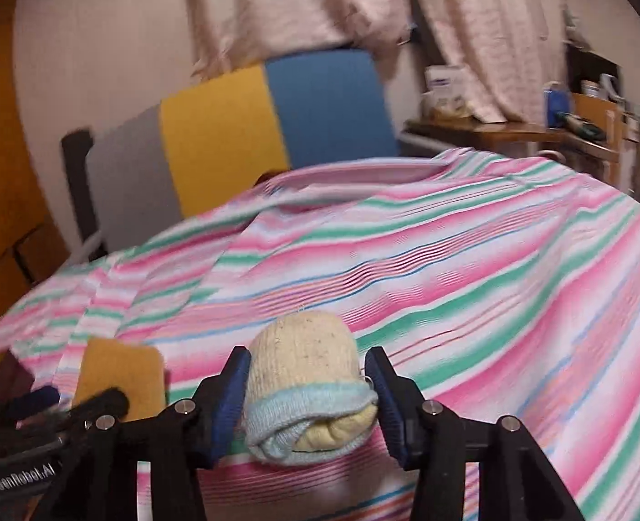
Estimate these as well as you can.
how far between the sponge near (118, 374) and the pale blue cuff near (304, 400)
a) 12.5 cm b) 17.9 cm
Answer: a
Compute the norm of the vector from the point at (261, 320) to the point at (261, 104).
a) 38.6 cm b) 317.9 cm c) 157.5 cm d) 78.0 cm
Answer: d
The point at (347, 129) and the point at (151, 198): distance?
a) 33.2 cm b) 67.5 cm
Answer: b
Estimate the camera's range to the sponge near (118, 374).
a) 26.8 cm b) 12.6 cm
Answer: b
How far is the point at (261, 104) from where the picture was taken?
a) 152.9 cm b) 75.8 cm c) 37.6 cm
Answer: b
